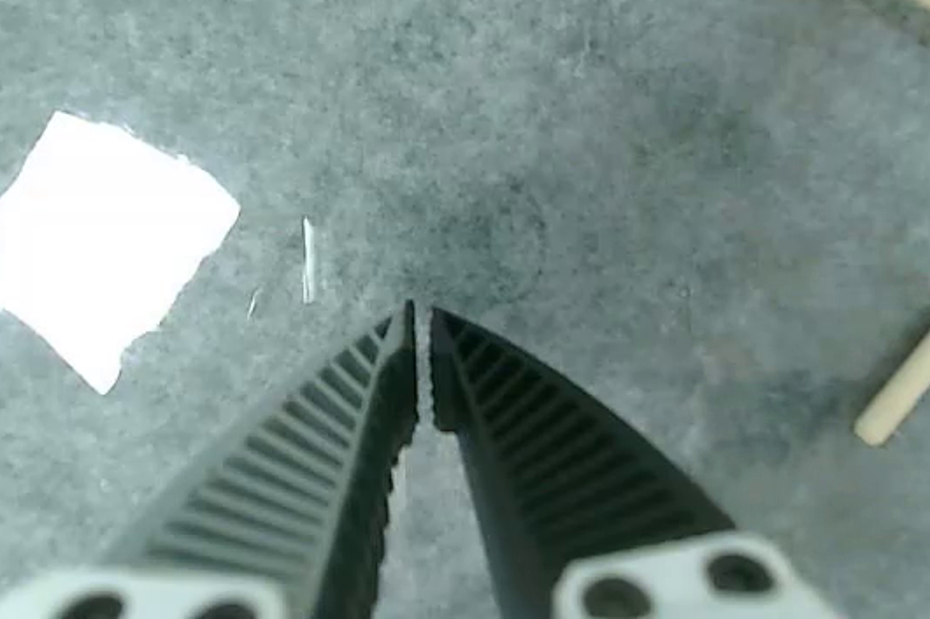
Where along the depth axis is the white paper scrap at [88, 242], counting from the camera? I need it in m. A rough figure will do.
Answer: Roughly 0.14 m
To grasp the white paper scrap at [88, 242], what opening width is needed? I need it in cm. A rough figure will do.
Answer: Roughly 3 cm
